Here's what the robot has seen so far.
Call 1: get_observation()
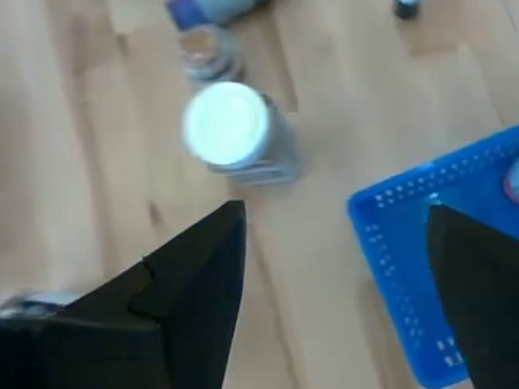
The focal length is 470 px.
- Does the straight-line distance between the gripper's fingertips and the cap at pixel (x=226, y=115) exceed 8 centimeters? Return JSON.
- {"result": true}
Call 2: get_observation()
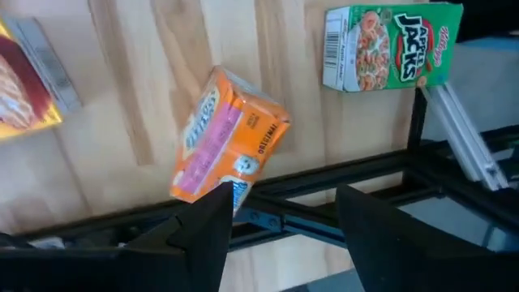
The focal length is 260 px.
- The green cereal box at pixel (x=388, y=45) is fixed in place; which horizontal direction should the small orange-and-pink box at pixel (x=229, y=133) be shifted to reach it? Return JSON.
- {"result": "right"}
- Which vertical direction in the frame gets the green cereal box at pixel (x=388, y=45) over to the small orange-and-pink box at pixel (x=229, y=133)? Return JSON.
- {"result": "down"}
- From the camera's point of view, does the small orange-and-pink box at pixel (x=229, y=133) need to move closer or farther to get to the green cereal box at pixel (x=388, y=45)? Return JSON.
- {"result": "farther"}
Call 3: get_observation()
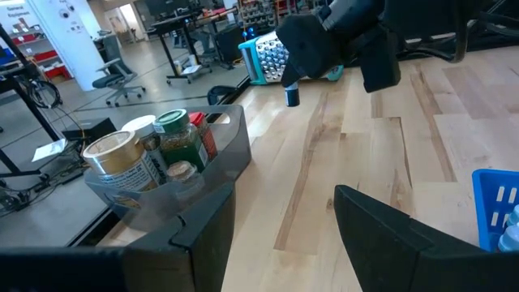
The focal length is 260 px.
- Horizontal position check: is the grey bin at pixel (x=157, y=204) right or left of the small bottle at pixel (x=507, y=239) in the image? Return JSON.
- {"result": "left"}
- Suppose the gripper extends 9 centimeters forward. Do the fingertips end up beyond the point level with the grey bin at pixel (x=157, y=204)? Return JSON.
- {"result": false}
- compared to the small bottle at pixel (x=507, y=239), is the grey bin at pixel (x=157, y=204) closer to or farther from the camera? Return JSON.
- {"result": "farther"}
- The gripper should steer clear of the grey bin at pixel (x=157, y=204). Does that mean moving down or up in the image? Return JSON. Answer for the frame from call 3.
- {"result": "up"}
